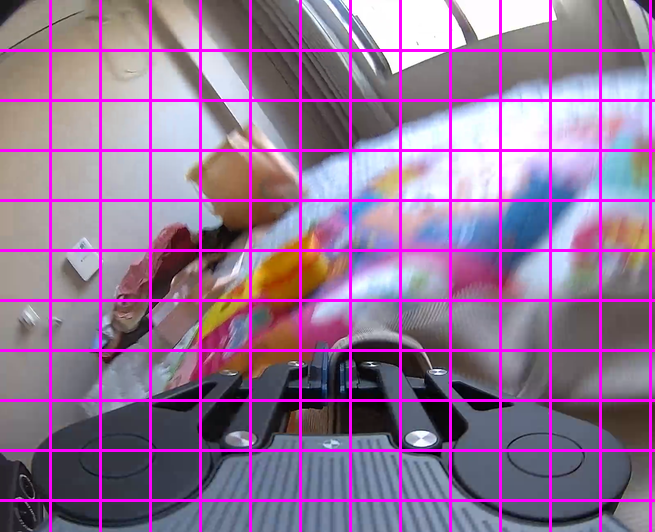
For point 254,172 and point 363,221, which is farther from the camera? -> point 254,172
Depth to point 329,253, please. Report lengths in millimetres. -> ~572 millimetres
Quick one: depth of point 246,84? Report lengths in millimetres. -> ~1708 millimetres
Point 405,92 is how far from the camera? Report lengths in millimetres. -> ~1750 millimetres
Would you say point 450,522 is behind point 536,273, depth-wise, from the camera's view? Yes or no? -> no
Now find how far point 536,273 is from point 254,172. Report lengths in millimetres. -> ~919 millimetres
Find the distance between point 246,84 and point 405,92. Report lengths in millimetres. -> ~1069 millimetres
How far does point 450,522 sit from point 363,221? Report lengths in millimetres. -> ~585 millimetres
